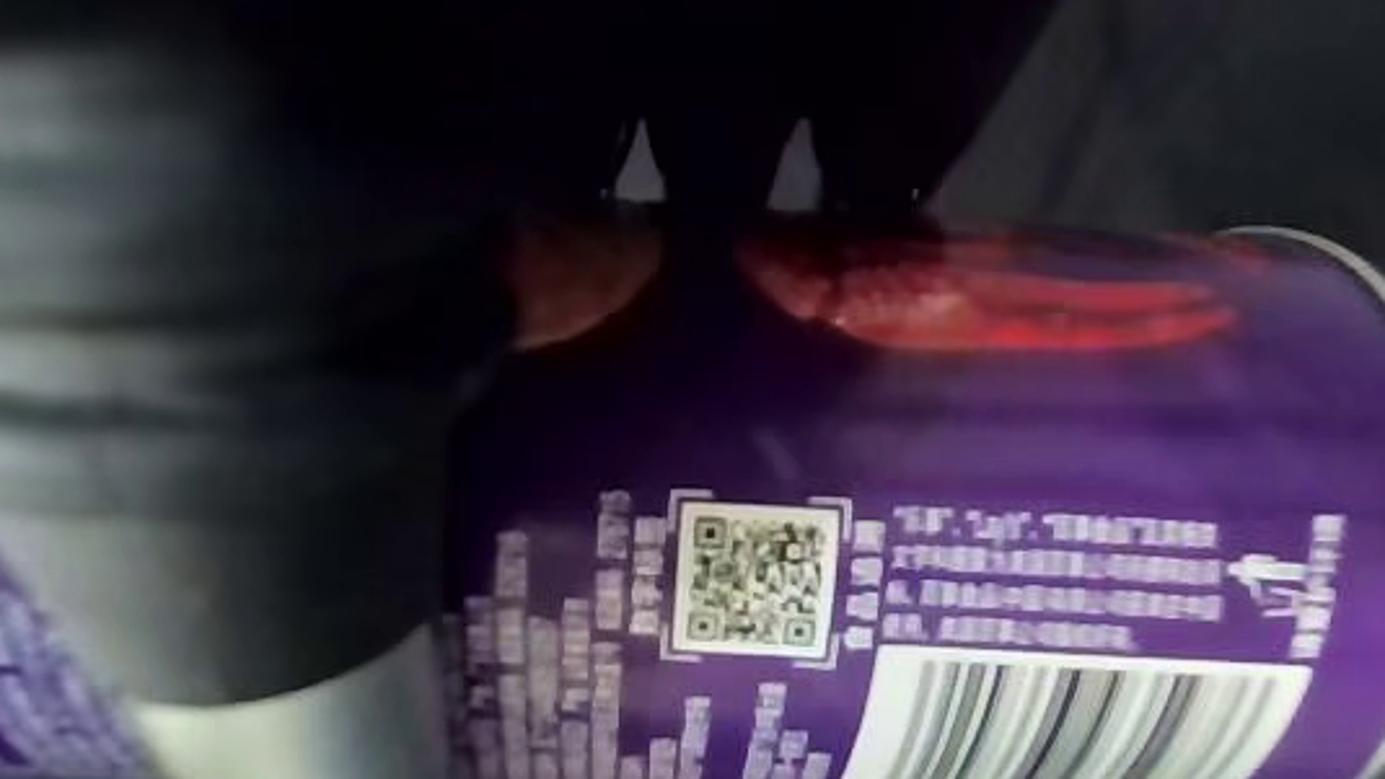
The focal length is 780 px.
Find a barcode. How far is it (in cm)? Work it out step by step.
Position in the image: (974, 736)
Edge pixels: (861, 728), (1272, 748)
Size in pixels = √((1272 − 861)² + (748 − 728)²) = 411 px
Real size ≈ 4.1 cm
Distance from the camera = focal length × real size ÷ size in pixels = 780 × 4.1 ÷ 411 = 7.8 cm
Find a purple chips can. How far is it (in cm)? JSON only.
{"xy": [1013, 524], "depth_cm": 7.2}
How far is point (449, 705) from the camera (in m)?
0.08
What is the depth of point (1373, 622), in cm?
7.2
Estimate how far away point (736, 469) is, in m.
0.07
